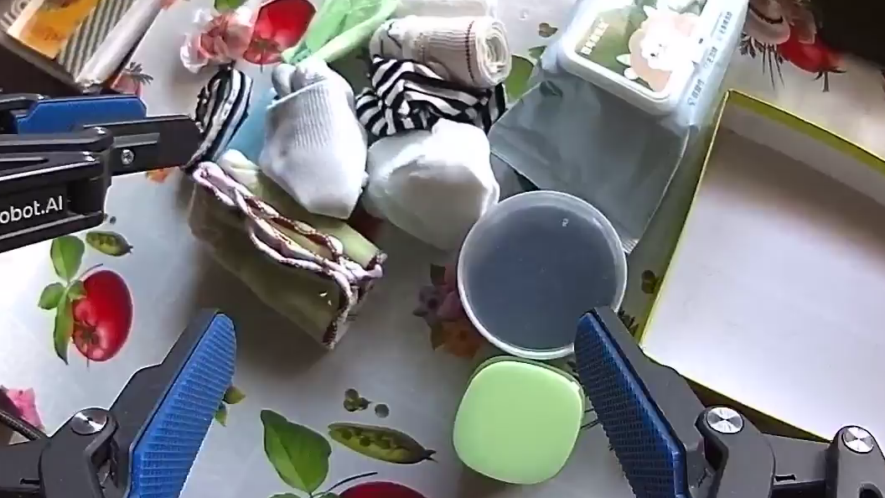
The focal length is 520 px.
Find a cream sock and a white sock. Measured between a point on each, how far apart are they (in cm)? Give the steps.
Cream sock: at (468, 50), depth ≈ 26.9 cm
White sock: at (315, 148), depth ≈ 25.6 cm
Gap in the image plane ≈ 9.6 cm
Depth gap = 26.9 − 25.6 = 1.3 cm
Straight-line distance = √(gap in the image plane² + depth gap²) = √(9.6² + 1.3²) = 9.7 cm
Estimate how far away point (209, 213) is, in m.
0.27
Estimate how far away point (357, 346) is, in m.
0.27
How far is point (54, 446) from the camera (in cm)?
6.1
